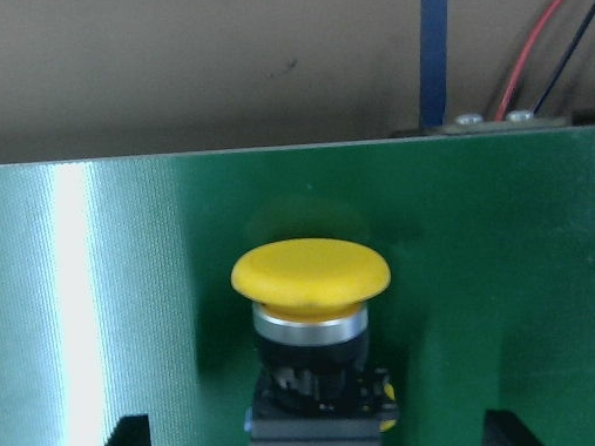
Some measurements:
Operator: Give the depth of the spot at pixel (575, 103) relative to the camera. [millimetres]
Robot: 219 mm
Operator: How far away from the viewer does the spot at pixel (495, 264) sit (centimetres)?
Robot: 16.0 cm
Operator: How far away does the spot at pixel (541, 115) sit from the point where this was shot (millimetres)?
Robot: 219 mm
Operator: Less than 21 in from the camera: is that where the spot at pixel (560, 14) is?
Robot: Yep
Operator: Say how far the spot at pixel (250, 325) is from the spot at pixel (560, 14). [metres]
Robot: 0.168 m
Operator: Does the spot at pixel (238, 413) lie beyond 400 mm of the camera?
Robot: Nope
